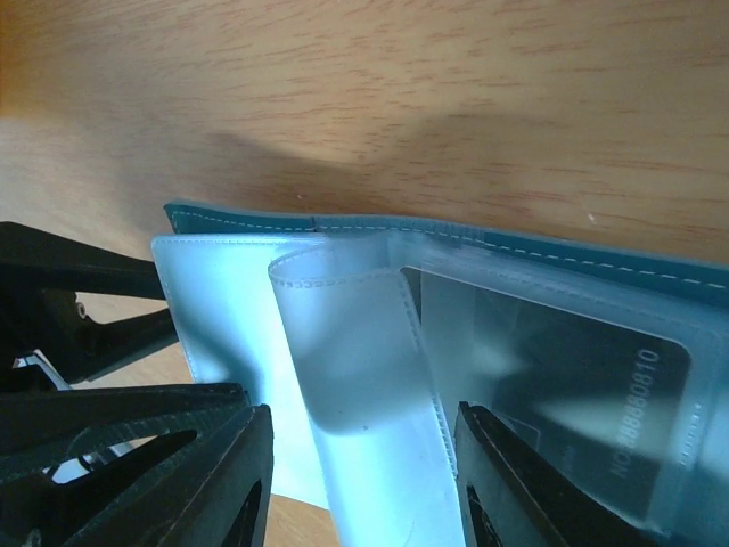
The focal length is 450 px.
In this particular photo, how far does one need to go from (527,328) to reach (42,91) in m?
0.248

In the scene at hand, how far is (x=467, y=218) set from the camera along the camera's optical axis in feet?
0.301

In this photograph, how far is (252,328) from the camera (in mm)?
119

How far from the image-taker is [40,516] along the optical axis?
11.9 centimetres

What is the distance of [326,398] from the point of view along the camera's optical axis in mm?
95

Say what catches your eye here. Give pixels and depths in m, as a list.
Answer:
- dark grey credit card (592, 389): 0.076 m

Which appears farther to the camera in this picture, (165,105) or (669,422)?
(165,105)

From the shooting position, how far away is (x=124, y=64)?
0.514 feet

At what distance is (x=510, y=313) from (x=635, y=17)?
1.94 inches

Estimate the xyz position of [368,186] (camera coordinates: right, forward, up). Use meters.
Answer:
(0.002, 0.105, 0.020)

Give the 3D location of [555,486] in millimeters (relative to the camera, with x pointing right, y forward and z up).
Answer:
(26, 60, -29)

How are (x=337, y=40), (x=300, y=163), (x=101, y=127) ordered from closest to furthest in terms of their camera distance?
(x=337, y=40)
(x=300, y=163)
(x=101, y=127)

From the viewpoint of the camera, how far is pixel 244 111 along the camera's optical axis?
124mm

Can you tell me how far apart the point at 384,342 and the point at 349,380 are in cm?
1.1

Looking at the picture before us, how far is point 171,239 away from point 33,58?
6.35 inches

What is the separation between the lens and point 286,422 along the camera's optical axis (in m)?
0.125

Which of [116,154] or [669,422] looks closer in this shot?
[669,422]

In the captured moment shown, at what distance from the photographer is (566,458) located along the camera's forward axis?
83 millimetres
